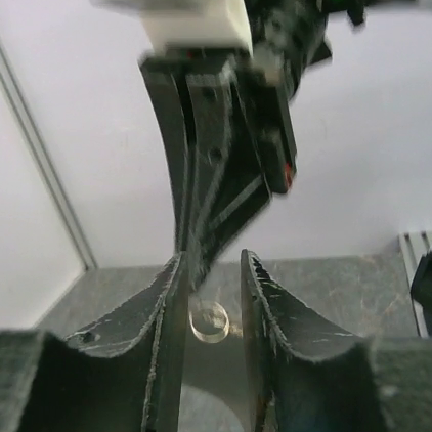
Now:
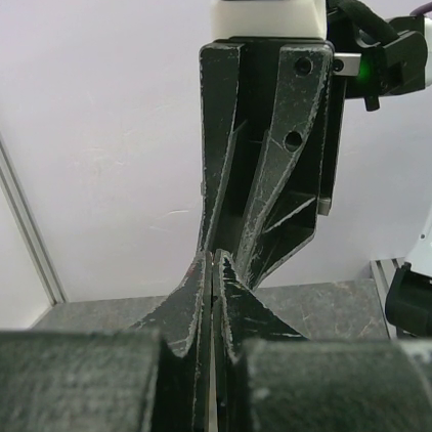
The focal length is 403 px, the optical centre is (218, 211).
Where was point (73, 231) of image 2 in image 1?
[102, 201]
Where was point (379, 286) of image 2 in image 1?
[406, 261]
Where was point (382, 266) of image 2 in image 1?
[410, 241]
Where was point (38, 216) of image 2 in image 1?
[68, 185]
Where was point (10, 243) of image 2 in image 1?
[43, 212]
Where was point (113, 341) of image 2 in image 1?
on the gripper
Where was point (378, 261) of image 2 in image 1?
[406, 235]
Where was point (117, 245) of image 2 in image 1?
[145, 214]
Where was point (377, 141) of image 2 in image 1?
[412, 114]
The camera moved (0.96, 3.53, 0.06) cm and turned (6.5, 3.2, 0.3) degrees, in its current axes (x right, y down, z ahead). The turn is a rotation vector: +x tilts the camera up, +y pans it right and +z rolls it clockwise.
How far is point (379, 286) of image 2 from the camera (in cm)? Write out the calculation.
Match in image 1: (406, 261)
Lens distortion: small
With the camera's turn undone = (406, 261) rotated by (-6.5, -3.2, -0.3) degrees = (383, 306)
Shift in y = 306 − 286 = 20 px
Pixels from centre = 306 − 211 = 95 px
Depth = (focal length × move down − pixels from centre × move ahead) / shift = (403 × 3.53 − 95 × 0.06) / 20 = (1422.59 − 5.7) / 20 = 1416.89 / 20 = 70.8 cm
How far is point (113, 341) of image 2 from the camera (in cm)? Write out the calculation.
Match in image 1: it moves with the camera, so can't triangulate
Estimated depth ≈ 3.4 cm
